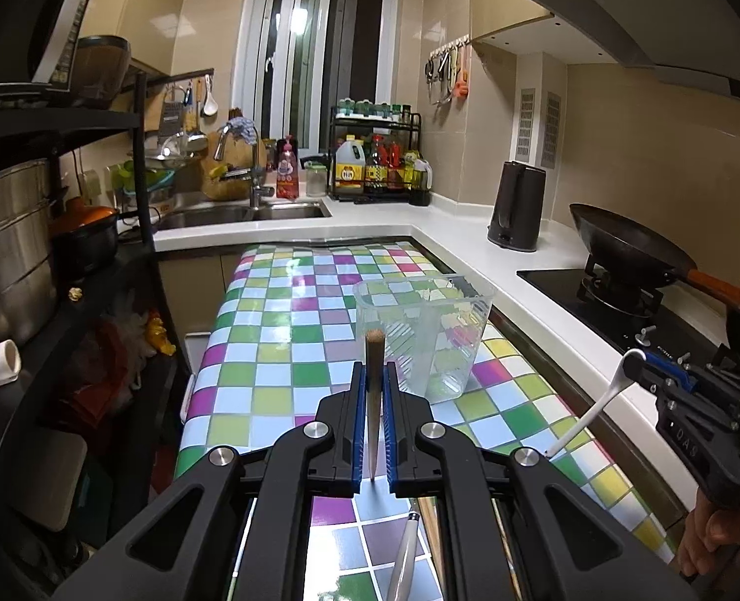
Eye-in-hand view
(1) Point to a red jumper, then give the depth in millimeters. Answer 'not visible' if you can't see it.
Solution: not visible
(2) Give a pixel on a black shelf rack, and its distance along the optical axis in millimeters. Answer 'not visible' if you can't see it.
Solution: (143, 181), 608 mm
